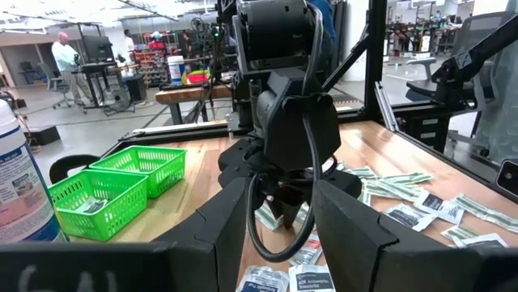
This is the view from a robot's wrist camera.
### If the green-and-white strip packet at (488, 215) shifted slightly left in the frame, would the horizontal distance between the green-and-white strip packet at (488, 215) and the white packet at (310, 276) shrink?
yes

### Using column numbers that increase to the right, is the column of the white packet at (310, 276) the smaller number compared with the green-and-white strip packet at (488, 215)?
yes

